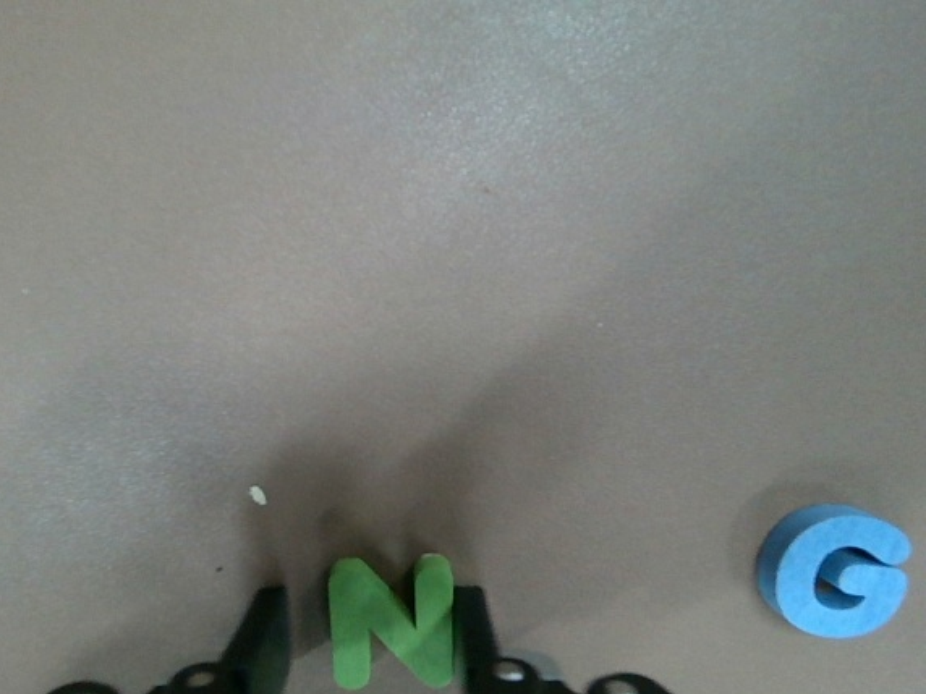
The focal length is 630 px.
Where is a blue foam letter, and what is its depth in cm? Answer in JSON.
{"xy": [826, 575], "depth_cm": 14.8}
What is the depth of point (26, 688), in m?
0.160
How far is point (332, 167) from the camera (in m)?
0.137
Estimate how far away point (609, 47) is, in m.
0.132
